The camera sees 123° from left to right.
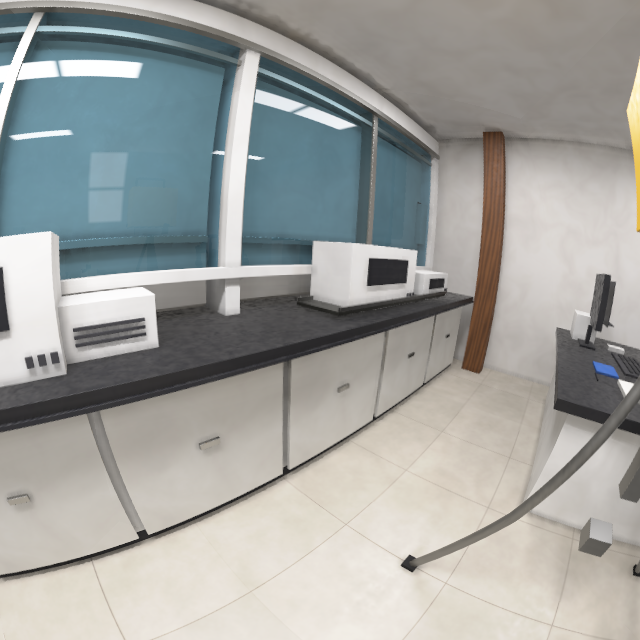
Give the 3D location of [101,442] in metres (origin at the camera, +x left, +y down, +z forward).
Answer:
(0.807, 0.453, 0.827)

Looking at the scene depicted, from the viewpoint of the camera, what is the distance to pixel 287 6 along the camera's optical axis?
3.791 ft

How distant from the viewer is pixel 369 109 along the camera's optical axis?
2.124 m

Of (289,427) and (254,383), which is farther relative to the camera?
(289,427)

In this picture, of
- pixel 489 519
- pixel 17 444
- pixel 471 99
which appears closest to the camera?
pixel 17 444

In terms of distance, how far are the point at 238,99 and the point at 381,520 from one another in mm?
2468

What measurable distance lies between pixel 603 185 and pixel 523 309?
73.43 inches

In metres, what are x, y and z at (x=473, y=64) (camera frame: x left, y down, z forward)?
(-1.232, -2.051, 1.533)

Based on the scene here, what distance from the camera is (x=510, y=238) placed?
2.996 meters

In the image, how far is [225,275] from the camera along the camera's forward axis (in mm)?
1582

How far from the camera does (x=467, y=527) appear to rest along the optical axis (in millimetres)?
1184

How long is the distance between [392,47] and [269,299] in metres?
2.259

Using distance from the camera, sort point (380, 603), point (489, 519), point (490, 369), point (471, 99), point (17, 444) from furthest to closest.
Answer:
point (490, 369), point (471, 99), point (489, 519), point (380, 603), point (17, 444)

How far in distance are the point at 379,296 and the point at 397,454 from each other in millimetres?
1124

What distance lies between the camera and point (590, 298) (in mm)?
2382

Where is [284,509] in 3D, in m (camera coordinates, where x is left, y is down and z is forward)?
(0.189, 1.007, 1.354)

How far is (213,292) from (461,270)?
3094 mm

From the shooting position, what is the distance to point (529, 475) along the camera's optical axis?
1.497 m

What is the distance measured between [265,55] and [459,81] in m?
1.728

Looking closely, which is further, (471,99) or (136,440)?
(471,99)

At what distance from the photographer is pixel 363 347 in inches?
72.44

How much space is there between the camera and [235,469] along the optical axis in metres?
1.286

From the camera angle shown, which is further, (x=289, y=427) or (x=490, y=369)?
(x=490, y=369)
